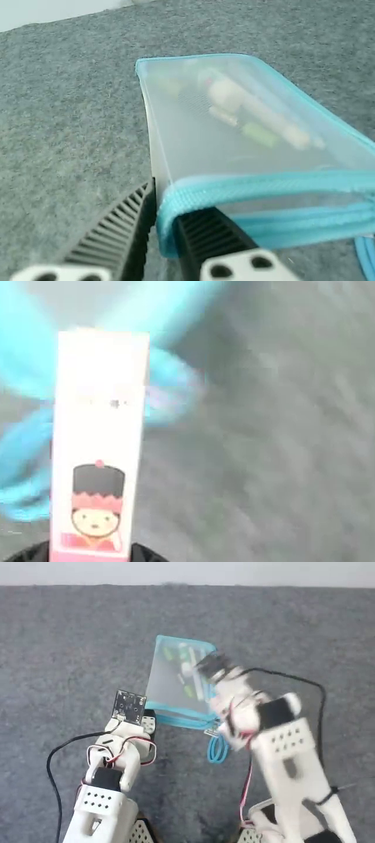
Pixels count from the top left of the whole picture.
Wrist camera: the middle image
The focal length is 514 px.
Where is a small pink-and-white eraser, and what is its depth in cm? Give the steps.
Location: (98, 456)
Opposite edges: (52, 473), (136, 477)
Size in the image = sqrt((136 - 52)^2 + (477 - 473)^2) = 84 px
Physical size ≈ 1.9 cm
Distance = focal length * physical size / size in the image = 514 * 1.9 / 84 = 11.6 cm
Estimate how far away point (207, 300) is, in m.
0.212
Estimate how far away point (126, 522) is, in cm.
11.5
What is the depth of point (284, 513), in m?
0.236
